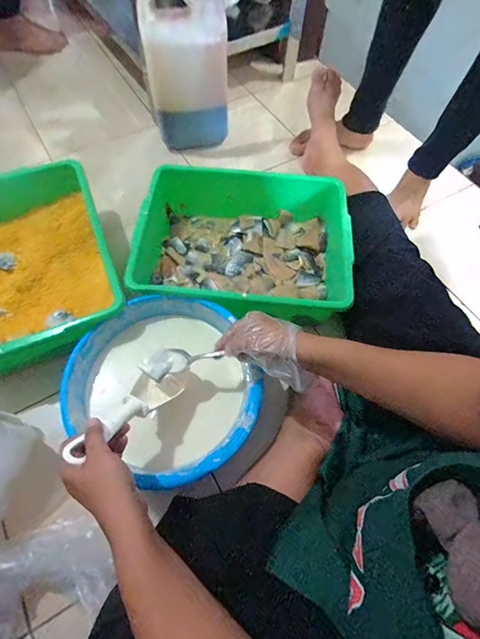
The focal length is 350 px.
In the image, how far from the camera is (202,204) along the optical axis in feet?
2.538

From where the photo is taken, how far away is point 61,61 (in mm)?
1095

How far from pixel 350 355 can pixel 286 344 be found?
0.077 m

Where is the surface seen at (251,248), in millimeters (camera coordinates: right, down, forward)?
(25, -152, 731)

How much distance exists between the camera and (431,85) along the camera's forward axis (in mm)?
1376

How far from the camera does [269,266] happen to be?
71.2cm

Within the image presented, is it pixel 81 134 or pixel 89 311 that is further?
pixel 81 134

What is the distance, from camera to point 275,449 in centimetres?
52.8

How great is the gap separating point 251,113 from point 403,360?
2.799 feet

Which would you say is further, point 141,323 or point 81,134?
point 81,134

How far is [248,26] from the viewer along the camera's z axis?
102.5cm

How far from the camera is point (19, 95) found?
1.011m

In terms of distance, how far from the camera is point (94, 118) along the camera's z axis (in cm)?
97.6

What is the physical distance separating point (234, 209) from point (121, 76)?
0.658m

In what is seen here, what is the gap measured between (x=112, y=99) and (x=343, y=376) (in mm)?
1043

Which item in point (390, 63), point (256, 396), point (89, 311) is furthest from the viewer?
point (390, 63)

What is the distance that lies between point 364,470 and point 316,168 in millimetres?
655

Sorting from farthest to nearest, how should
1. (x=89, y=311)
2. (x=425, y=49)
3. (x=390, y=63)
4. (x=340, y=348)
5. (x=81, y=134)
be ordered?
(x=425, y=49), (x=81, y=134), (x=390, y=63), (x=89, y=311), (x=340, y=348)

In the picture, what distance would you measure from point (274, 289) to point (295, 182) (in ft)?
0.719

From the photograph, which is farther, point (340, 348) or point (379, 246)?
point (379, 246)

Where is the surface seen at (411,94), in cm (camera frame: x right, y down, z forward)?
(72.9, -95.5, 146.5)

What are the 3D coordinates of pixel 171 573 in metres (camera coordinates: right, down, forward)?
(-0.062, 0.232, 0.315)

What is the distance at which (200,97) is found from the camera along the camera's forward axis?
828 mm
